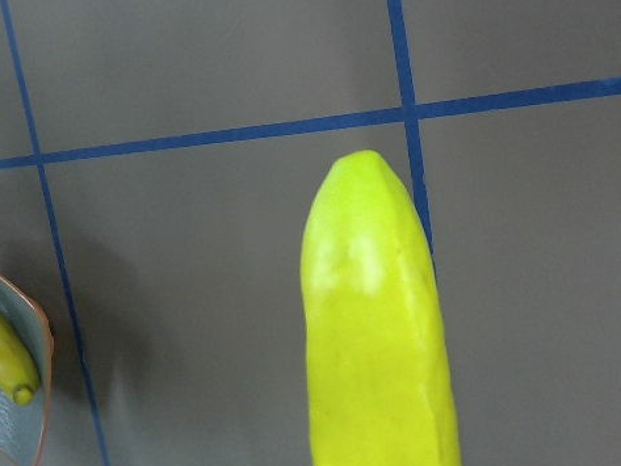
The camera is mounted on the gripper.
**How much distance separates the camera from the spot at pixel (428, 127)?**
403 millimetres

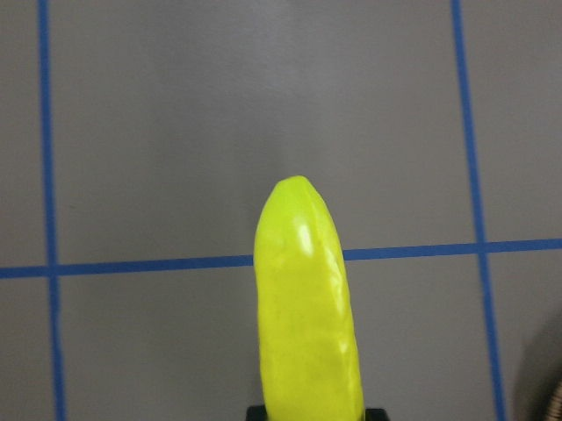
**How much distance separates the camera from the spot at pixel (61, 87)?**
384 millimetres

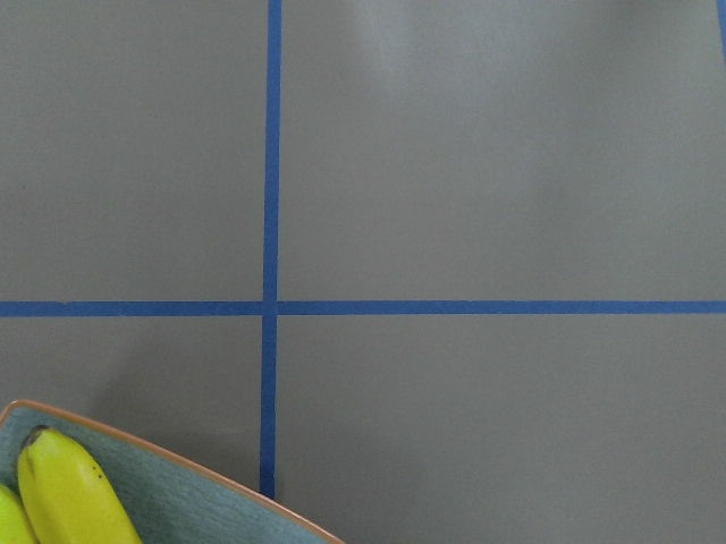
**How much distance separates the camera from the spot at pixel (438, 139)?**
409 millimetres

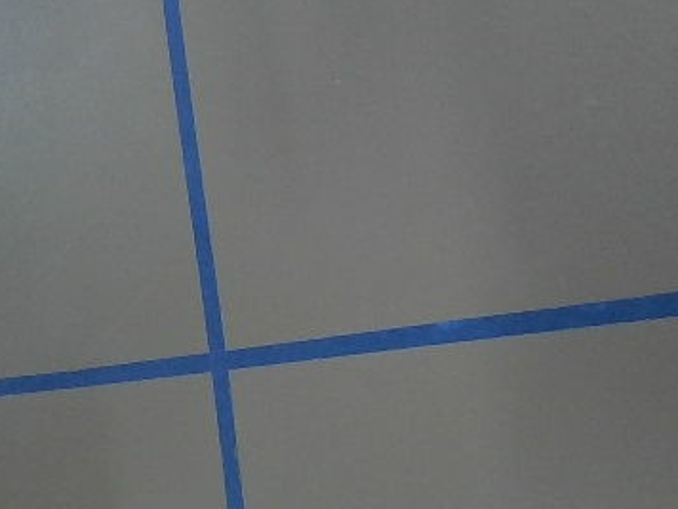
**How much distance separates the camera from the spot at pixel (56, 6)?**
501 millimetres

